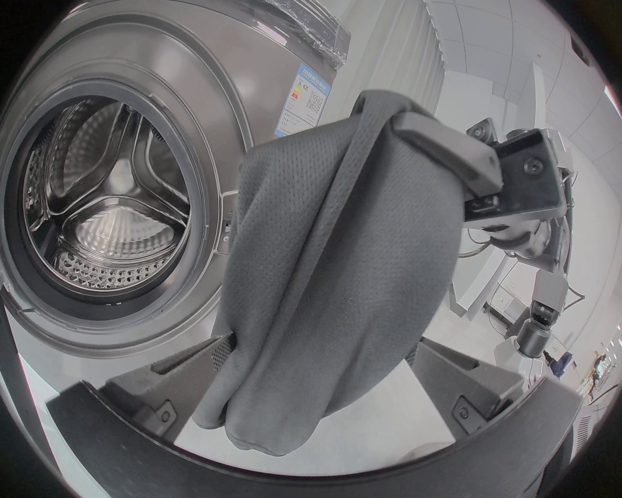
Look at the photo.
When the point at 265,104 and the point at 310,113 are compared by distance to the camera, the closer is the point at 265,104.
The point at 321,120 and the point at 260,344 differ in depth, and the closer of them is the point at 260,344.
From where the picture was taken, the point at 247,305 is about 80 millimeters away.
